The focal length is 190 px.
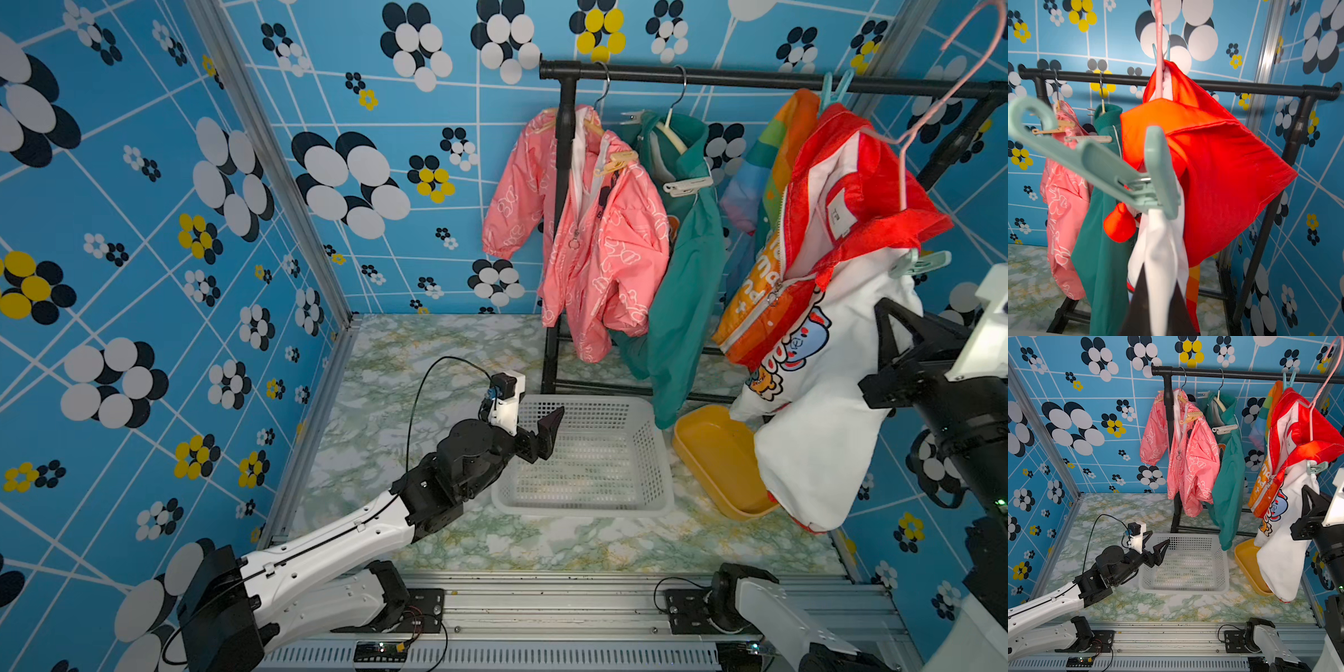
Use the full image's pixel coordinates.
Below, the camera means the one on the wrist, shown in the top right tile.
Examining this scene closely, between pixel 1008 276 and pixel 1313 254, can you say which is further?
pixel 1008 276

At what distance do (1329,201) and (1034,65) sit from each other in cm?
85.6

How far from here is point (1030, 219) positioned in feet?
2.473

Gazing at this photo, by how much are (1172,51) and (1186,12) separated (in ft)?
0.339

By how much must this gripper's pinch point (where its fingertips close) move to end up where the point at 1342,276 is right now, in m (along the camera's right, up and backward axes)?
(0.284, -0.122, -0.268)

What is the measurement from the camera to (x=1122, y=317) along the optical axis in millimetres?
265

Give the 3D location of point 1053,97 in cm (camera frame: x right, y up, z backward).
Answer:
(-43.0, 23.1, -59.8)

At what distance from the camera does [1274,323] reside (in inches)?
20.70

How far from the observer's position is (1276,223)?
544mm

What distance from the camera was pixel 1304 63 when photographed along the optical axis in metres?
0.477

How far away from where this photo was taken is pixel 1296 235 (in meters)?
0.473

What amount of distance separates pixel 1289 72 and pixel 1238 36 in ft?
0.636

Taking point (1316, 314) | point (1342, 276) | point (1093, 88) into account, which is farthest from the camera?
point (1093, 88)

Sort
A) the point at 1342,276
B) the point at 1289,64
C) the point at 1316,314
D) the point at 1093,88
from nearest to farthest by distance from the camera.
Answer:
the point at 1342,276 < the point at 1316,314 < the point at 1289,64 < the point at 1093,88

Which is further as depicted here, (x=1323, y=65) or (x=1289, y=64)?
(x=1289, y=64)

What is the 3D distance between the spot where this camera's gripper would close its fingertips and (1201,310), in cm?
72.9

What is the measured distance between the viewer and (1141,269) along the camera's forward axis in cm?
8.0

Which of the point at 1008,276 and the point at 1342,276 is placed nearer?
the point at 1342,276

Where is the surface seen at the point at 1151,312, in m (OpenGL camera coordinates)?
(-0.008, -0.044, -0.062)

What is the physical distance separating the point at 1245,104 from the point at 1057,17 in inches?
25.89

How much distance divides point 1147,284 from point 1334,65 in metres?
0.501

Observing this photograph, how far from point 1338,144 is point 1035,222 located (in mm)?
1026

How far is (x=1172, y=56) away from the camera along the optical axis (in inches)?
23.76

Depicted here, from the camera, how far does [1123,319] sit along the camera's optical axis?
26.7 centimetres

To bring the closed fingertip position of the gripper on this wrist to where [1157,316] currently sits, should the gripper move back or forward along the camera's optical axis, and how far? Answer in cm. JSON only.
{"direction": "back", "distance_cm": 3.4}

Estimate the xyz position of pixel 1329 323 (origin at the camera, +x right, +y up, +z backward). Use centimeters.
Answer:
(26.8, -25.9, -38.1)

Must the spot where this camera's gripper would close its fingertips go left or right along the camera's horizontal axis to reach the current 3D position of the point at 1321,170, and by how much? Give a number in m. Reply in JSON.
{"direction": "right", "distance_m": 0.290}
